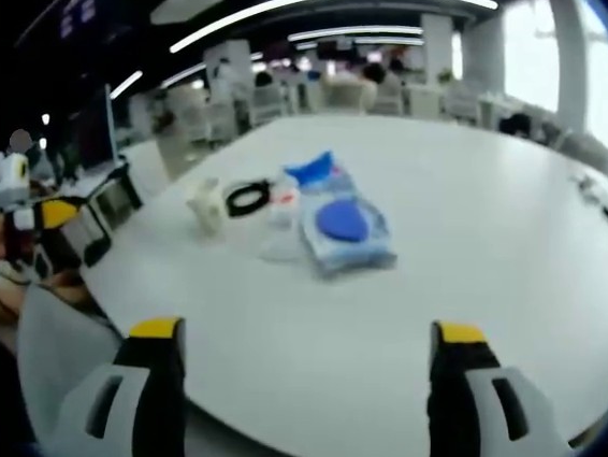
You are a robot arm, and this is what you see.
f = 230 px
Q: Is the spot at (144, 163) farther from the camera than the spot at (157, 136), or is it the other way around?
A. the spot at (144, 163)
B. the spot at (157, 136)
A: B.
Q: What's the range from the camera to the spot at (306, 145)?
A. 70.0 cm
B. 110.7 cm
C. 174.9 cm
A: A.
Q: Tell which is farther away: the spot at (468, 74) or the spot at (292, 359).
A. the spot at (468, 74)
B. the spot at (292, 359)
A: A.
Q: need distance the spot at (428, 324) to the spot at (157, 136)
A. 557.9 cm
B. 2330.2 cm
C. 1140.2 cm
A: A.
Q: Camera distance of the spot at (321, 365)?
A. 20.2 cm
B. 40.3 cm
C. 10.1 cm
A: A.
